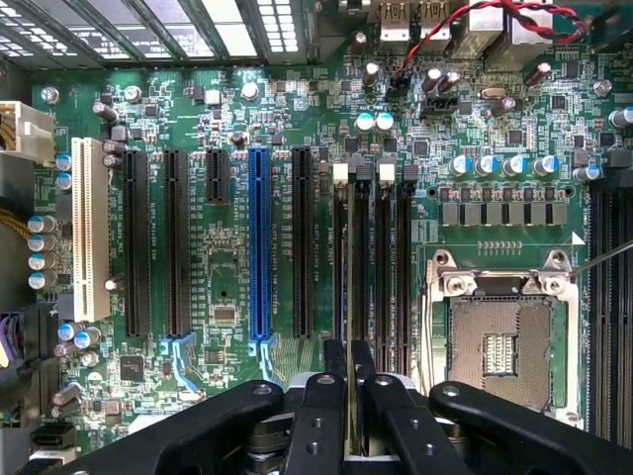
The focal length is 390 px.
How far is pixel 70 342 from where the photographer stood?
0.622 ft

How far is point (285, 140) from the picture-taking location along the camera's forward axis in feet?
0.631

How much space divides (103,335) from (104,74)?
132 mm

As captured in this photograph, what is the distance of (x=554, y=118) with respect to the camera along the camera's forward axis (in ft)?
0.618

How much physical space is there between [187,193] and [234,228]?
29 millimetres

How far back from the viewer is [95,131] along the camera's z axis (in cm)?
19.4

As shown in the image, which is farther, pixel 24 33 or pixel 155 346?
pixel 155 346

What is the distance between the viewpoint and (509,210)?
18.4cm

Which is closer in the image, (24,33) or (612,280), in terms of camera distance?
(24,33)

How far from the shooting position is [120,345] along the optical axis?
0.644ft

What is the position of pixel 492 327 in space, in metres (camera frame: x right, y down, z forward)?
(0.086, 0.041, 0.189)

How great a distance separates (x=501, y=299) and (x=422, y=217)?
5.5 centimetres

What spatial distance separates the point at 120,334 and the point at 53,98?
0.403ft

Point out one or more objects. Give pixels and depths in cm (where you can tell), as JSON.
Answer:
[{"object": "CPU socket", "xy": [503, 345], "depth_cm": 18.9}, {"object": "ram", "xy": [349, 395]}, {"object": "white latches", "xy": [342, 170], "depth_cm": 17.3}]

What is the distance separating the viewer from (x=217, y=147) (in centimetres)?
19.3

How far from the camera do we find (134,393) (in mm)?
196

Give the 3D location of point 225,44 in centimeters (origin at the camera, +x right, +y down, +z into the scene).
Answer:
(-4.1, -8.8, 17.3)
